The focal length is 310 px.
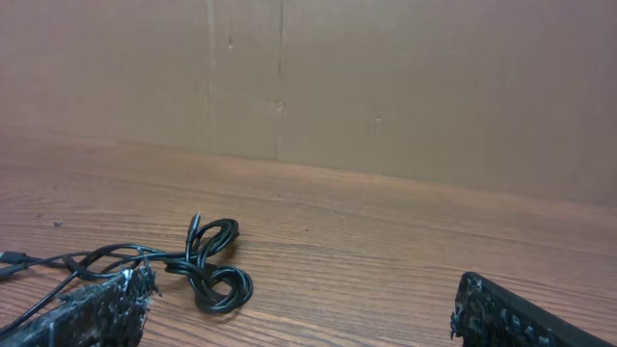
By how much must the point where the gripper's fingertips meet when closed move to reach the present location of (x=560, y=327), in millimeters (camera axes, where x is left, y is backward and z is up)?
(-51, 33, 4)

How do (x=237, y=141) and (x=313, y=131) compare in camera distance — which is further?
(x=237, y=141)

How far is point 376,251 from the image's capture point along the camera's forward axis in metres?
0.408

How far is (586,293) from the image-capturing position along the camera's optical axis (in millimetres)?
358

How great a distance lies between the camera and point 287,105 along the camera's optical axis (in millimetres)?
611

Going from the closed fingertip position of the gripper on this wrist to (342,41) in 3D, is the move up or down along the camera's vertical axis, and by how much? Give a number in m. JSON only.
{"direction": "up", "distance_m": 0.264}

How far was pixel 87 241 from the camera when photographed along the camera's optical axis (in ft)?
1.285

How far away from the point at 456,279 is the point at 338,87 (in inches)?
14.70

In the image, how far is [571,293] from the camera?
1.171ft

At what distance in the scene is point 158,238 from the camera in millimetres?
406

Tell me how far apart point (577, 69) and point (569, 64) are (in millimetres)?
17

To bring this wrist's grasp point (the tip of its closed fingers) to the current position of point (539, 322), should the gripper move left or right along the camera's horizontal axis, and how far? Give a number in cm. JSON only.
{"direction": "right", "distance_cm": 4.9}

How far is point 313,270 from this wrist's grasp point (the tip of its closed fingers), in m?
0.287

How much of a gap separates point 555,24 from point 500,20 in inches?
3.15

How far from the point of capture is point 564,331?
6.1 cm

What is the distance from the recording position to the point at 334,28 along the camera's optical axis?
0.545 meters

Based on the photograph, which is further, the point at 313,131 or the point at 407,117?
the point at 313,131

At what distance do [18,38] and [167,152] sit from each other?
40.4cm

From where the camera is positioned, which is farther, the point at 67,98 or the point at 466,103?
the point at 67,98

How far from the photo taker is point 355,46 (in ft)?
1.801

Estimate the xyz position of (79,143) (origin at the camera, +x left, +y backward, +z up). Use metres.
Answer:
(0.506, -0.692, 0.064)

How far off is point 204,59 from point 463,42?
18.41 inches

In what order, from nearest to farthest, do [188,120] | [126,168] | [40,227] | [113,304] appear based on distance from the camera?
[113,304] < [40,227] < [126,168] < [188,120]

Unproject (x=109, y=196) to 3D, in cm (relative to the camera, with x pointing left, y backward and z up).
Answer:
(31.3, -49.4, -3.8)

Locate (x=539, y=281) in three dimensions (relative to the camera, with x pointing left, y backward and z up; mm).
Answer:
(-280, -371, -132)

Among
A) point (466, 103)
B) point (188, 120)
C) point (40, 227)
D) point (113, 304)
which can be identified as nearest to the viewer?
point (113, 304)

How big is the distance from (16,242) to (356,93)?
0.543m
